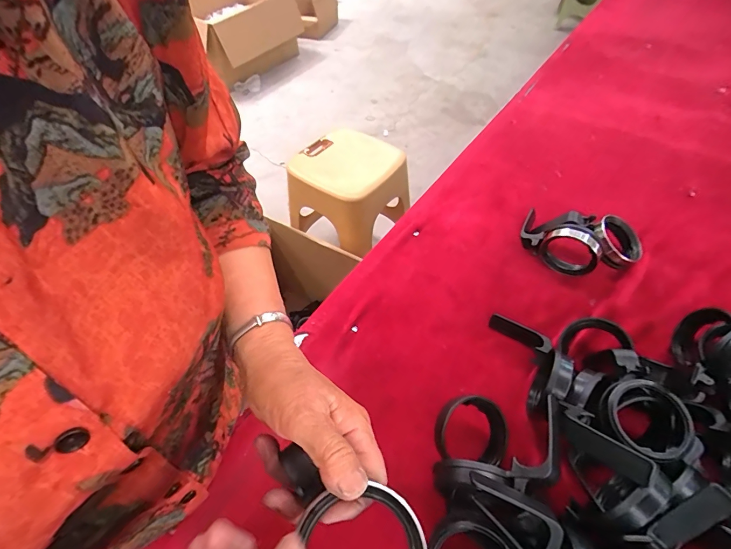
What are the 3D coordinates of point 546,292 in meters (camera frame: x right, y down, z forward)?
(0.237, 0.024, 0.508)

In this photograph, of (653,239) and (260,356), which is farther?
(653,239)

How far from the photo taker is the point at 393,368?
0.466 metres

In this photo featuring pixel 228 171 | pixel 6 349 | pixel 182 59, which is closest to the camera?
pixel 6 349

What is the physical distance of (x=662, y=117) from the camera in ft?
2.401

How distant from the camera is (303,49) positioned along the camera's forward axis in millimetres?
2497

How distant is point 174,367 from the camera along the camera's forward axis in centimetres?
21.4

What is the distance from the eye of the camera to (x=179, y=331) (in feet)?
0.695

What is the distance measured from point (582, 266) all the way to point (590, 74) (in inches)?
21.76

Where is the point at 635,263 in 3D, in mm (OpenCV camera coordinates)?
(353, -14, 508)

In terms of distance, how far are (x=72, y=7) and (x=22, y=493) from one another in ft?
0.632

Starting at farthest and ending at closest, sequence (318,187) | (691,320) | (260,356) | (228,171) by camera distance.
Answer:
(318,187), (691,320), (228,171), (260,356)

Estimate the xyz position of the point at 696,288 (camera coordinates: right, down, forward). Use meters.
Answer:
(0.421, 0.018, 0.493)

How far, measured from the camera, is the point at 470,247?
1.854 feet

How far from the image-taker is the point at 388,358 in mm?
470

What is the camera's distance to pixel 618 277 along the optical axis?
1.683ft

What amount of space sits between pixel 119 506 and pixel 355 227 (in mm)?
876

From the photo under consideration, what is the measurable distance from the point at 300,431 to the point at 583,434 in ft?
0.778

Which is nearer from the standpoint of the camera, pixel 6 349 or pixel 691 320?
pixel 6 349

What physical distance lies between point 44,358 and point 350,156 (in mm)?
1077

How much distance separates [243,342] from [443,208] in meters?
0.425

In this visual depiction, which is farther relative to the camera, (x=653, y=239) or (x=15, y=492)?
(x=653, y=239)

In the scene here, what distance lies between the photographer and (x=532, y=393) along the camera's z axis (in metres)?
0.413
